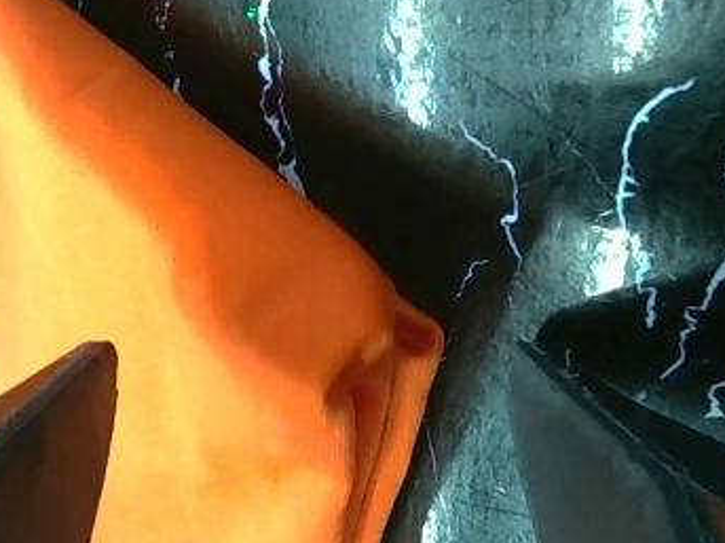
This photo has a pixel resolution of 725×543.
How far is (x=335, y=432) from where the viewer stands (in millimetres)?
157

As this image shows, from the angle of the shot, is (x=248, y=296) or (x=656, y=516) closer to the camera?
(x=656, y=516)

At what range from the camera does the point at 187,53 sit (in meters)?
0.188

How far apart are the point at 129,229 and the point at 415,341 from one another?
2.47 inches

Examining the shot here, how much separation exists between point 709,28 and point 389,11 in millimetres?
55

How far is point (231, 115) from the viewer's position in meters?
0.186

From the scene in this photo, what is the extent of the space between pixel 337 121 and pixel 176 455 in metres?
0.089

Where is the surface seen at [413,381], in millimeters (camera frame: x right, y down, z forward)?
(10, 21, 161)

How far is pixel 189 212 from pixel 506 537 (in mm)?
97

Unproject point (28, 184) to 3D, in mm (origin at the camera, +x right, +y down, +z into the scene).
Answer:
(-81, -21, 195)

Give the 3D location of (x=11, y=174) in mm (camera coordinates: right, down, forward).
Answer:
(-88, -24, 203)

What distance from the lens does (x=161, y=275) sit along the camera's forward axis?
6.47 inches

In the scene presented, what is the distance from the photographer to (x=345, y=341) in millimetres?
149

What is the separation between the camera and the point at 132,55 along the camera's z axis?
0.669 ft

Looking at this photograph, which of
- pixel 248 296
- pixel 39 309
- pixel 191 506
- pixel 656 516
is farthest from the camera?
pixel 39 309

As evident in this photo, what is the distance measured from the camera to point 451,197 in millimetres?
152

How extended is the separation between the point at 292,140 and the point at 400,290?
39 millimetres

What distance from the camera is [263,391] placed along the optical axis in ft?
0.512

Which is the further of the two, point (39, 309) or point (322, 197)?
point (39, 309)

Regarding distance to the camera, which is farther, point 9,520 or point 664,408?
point 664,408

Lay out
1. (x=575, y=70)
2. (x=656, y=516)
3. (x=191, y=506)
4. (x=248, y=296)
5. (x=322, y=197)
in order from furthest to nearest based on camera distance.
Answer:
(x=191, y=506) → (x=322, y=197) → (x=248, y=296) → (x=575, y=70) → (x=656, y=516)

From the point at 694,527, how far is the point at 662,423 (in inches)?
1.03

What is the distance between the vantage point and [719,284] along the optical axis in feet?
0.406
